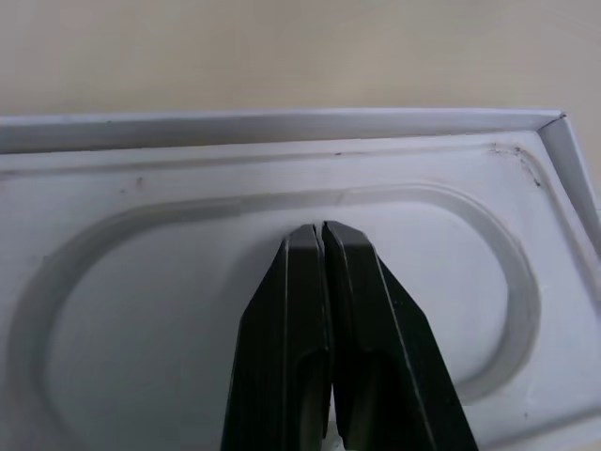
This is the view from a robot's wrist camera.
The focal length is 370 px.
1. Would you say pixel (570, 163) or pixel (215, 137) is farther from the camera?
Pixel (570, 163).
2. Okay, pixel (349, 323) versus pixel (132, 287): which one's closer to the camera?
Pixel (349, 323).
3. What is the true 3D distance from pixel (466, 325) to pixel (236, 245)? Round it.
0.07 meters.
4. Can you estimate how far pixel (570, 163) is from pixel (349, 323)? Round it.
0.12 meters.
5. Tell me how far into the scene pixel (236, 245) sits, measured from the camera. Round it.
0.10 meters.
